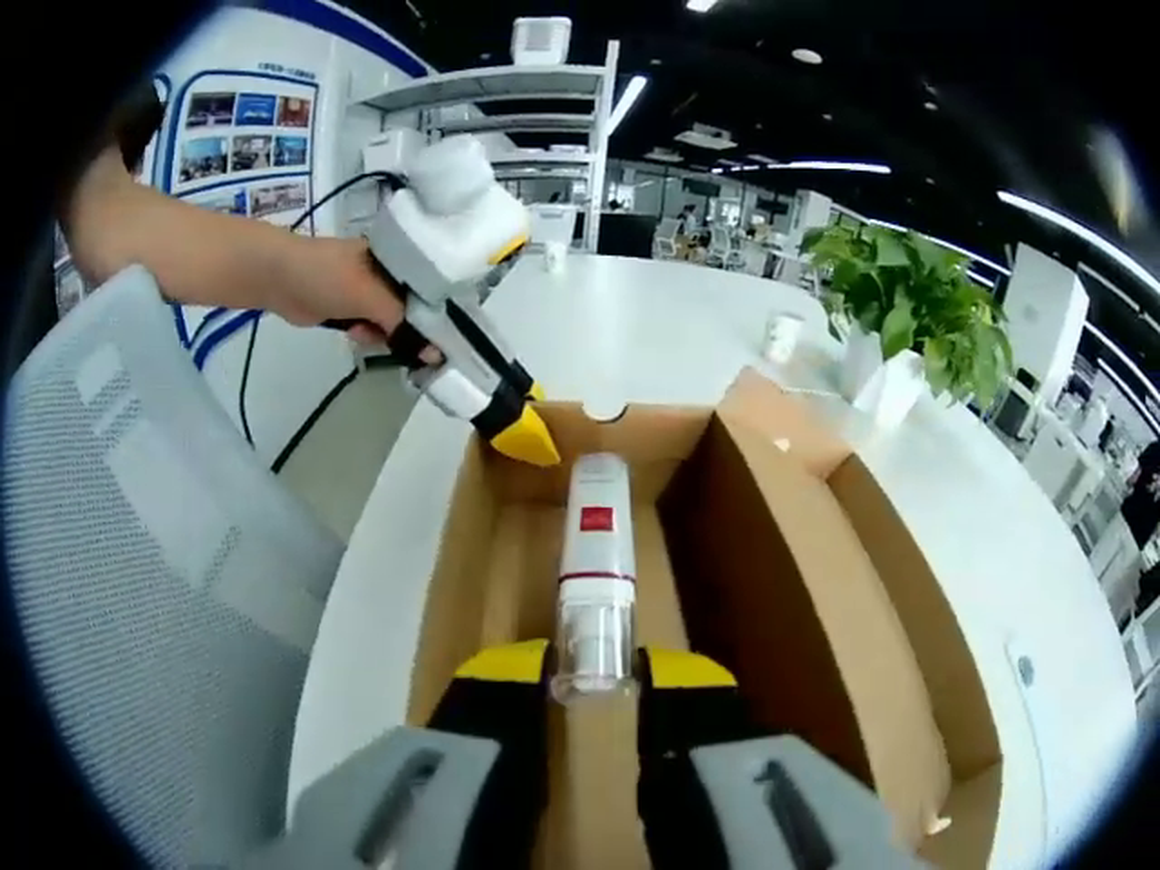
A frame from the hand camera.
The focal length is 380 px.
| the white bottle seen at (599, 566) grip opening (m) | 0.028 |
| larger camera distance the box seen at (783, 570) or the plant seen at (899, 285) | plant |
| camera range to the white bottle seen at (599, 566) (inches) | 5.3 |
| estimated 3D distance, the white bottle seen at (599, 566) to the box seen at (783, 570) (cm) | 9.5 |
